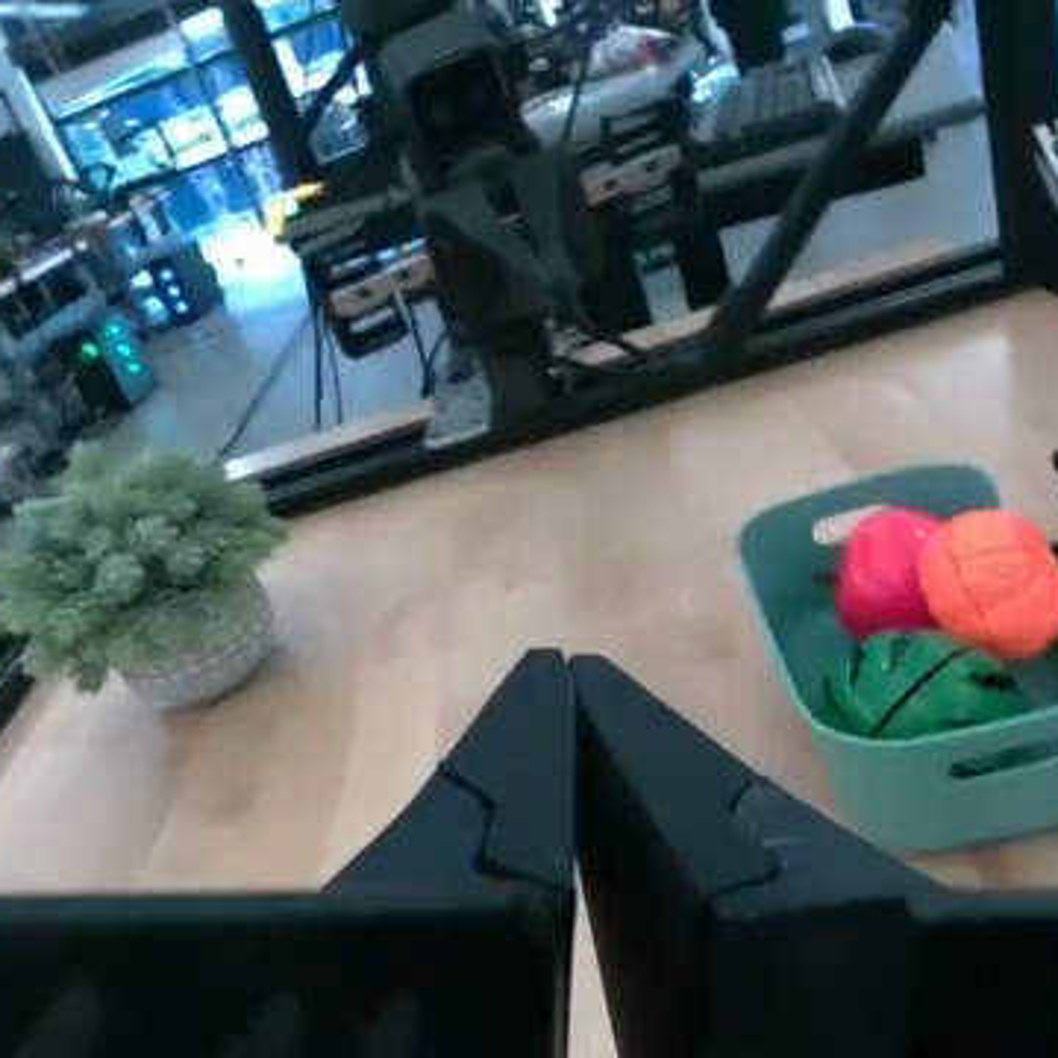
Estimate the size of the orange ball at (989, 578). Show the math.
Real size ≈ 5.2 cm
Endpoints: (958, 516), (1029, 658)
Apparent size = √((1029 − 958)² + (658 − 516)²) = 159 px
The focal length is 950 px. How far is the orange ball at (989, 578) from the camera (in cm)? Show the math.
Distance from the camera = focal length × real size ÷ apparent size = 950 × 5.2 ÷ 159 = 31.1 cm
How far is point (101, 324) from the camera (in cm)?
476.9
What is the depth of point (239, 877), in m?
0.41
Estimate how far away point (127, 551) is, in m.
0.47
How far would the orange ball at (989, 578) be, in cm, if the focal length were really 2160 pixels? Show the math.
Distance from the camera = focal length × real size ÷ apparent size = 2160 × 5.2 ÷ 159 = 70.6 cm
